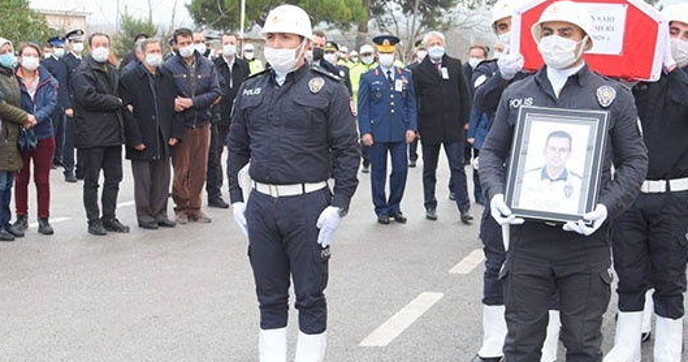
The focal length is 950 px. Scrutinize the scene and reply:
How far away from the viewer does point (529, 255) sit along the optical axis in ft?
14.3

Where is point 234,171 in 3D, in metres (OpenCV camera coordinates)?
(-0.65, -0.06, 5.60)

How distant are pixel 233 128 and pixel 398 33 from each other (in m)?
40.1

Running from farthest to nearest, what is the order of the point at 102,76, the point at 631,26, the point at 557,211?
1. the point at 102,76
2. the point at 631,26
3. the point at 557,211

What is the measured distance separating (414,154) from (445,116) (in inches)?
222

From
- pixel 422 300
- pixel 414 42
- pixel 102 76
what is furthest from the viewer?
pixel 414 42

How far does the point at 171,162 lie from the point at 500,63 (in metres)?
6.80

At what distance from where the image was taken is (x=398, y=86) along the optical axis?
1112 centimetres

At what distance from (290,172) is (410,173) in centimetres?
1060

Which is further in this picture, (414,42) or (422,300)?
(414,42)

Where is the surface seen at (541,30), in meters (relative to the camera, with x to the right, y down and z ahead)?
(0.94, -0.71, 4.50)

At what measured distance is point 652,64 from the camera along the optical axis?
17.1 ft

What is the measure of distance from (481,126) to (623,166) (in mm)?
5883

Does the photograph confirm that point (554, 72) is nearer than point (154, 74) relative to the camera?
Yes

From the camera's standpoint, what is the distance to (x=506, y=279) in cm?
449

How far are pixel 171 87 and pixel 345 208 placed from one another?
5.73m

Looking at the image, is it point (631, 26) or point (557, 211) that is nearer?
point (557, 211)

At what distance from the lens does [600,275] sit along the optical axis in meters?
4.37

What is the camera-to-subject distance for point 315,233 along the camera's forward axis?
17.0 ft

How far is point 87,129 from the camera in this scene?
984cm

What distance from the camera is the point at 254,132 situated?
5.36 metres

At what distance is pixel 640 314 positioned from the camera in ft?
18.8

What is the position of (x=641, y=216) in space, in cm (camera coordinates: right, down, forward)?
(173, 21, 554)
